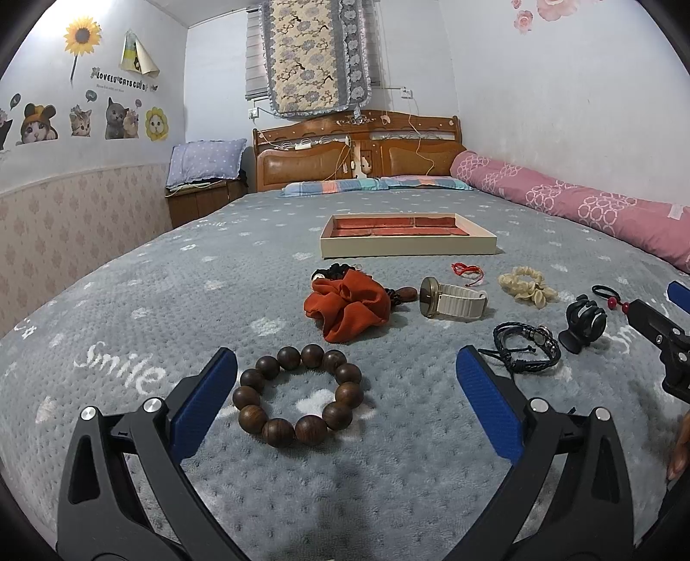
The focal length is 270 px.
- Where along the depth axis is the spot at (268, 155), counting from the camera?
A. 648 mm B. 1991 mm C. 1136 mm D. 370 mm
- B
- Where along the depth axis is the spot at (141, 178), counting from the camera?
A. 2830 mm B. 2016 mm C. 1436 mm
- C
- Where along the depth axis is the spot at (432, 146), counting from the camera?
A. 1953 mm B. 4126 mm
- A
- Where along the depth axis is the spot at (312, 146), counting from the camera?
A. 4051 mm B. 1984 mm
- B
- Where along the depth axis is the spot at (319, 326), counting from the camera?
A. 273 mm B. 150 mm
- A
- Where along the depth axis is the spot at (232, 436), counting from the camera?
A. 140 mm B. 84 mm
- A
